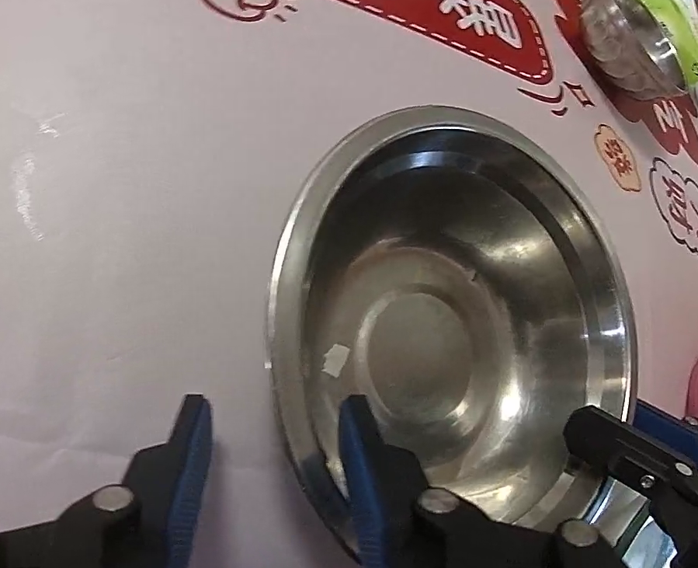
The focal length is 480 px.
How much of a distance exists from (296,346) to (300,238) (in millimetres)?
25

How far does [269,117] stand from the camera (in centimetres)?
17.3

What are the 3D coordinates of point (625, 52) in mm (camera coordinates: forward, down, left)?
(268, -160, -203)

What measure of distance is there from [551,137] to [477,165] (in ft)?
0.424

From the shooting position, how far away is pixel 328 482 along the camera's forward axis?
0.101 meters

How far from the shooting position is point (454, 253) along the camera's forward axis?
184 millimetres

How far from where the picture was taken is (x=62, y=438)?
11.7cm

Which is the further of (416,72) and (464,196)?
(416,72)

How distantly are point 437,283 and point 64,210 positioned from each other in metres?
0.138

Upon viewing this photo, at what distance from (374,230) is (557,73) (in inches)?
8.65

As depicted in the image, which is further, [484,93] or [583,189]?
[583,189]

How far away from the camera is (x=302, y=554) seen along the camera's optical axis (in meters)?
0.140

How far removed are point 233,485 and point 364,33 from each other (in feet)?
0.659

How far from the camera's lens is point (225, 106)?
16.5 centimetres

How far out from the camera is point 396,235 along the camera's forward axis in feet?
0.559

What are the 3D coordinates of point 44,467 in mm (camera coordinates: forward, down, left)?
(112, 55, 87)

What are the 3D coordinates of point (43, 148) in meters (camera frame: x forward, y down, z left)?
(0.132, -0.047, 0.101)

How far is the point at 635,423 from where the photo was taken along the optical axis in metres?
0.160

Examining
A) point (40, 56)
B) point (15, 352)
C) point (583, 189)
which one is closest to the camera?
point (15, 352)

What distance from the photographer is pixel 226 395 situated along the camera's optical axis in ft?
0.467

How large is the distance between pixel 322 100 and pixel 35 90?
0.371 ft

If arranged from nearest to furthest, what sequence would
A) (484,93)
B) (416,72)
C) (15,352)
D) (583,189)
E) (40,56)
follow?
(15,352) → (40,56) → (416,72) → (484,93) → (583,189)

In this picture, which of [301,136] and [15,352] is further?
[301,136]
